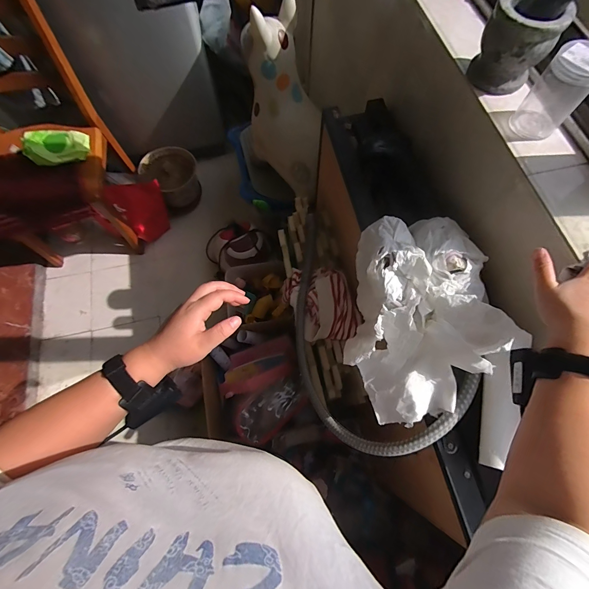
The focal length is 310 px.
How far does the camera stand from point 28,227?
122.8 centimetres

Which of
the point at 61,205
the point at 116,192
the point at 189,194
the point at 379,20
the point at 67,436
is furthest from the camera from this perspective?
the point at 189,194

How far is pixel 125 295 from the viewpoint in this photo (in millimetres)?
1507

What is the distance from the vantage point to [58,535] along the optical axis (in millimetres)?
192

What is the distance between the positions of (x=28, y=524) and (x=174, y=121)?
1631mm

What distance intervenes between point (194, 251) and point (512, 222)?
4.794 ft

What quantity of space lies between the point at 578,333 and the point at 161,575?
0.42 m

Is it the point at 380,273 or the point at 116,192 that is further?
the point at 116,192

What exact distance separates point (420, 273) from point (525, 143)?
24.8 cm

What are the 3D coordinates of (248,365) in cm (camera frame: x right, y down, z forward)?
(-15.9, 24.6, 107.0)

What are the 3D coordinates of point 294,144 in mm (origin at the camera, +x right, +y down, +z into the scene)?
(1, -524, 1084)

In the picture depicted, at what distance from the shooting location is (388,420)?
52.9 centimetres

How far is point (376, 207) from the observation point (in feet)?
2.32

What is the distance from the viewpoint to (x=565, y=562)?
214 mm

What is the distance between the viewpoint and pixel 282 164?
1133 millimetres

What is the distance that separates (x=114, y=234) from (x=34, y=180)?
521 mm

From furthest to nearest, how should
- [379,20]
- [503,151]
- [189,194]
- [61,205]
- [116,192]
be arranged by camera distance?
[189,194] > [116,192] > [61,205] > [379,20] > [503,151]

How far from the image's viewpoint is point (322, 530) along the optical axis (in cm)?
23.1

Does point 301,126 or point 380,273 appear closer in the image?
point 380,273

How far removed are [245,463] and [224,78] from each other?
1812mm

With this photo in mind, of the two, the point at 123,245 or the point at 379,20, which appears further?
the point at 123,245

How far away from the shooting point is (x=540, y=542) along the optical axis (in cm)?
22.5

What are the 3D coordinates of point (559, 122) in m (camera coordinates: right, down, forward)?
(0.390, -0.253, 0.456)
